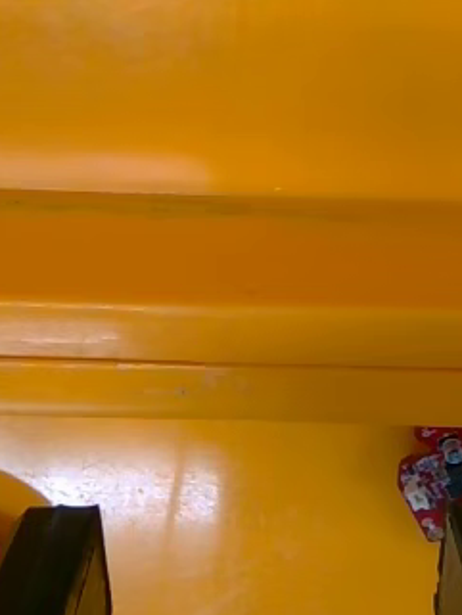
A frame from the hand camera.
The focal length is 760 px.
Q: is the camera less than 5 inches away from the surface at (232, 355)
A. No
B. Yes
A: A
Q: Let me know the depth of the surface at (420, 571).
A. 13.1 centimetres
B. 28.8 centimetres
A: B
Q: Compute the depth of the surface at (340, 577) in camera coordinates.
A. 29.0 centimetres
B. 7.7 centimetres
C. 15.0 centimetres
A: A
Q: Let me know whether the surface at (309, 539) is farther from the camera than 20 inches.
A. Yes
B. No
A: B
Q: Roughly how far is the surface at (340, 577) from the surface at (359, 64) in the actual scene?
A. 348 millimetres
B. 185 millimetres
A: B
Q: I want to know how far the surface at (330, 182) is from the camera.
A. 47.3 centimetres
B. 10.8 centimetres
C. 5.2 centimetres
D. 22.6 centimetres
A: D
